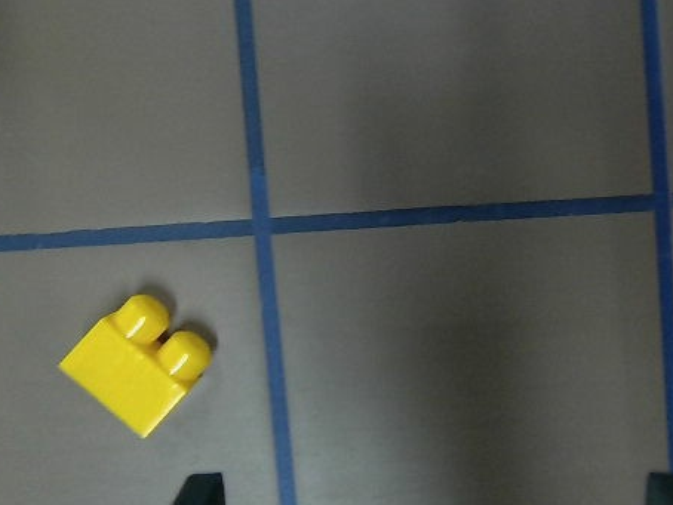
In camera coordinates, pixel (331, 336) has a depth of 41.5cm.
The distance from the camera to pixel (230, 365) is 41.9cm.
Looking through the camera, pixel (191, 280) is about 41.6cm away.
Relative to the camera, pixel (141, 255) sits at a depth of 41.7cm.
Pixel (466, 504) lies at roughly 41.9cm from the camera.
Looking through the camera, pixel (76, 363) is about 39.1cm away.
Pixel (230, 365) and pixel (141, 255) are 8.4cm apart.
